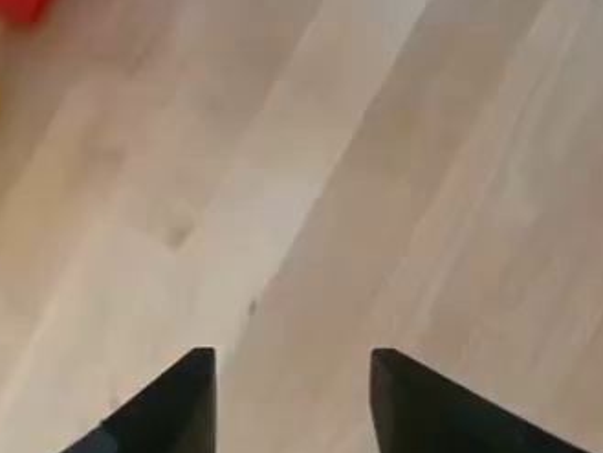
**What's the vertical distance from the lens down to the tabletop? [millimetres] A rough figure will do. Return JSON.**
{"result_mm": 287}

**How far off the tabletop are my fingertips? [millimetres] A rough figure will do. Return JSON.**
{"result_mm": 177}

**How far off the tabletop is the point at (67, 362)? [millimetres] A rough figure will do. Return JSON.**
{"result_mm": 0}

